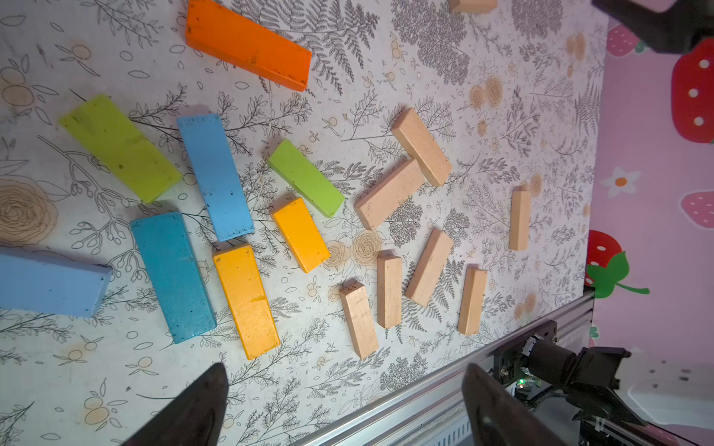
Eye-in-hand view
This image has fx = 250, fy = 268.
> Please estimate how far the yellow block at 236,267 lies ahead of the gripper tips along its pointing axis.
Approx. 10.5 centimeters.
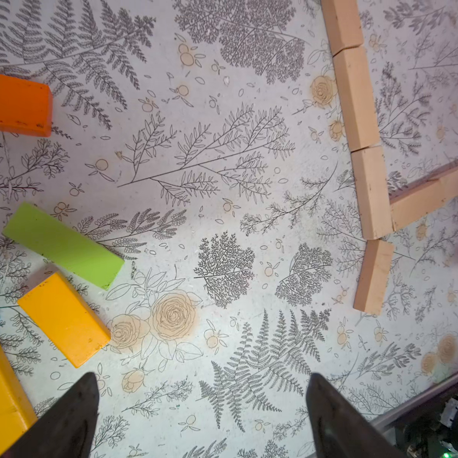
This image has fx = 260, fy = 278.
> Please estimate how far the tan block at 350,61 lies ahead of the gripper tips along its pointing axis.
Approx. 23.4 centimeters.
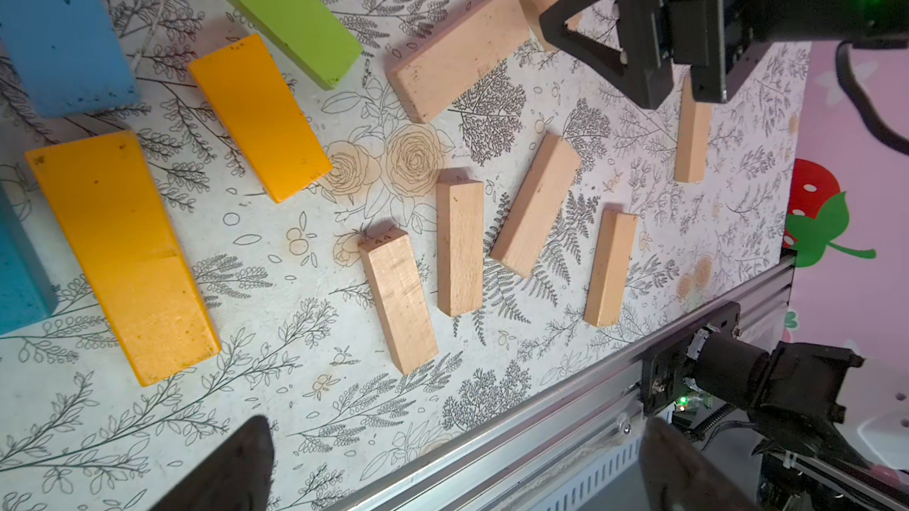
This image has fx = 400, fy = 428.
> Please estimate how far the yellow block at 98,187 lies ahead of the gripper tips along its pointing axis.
Approx. 6.7 centimeters.
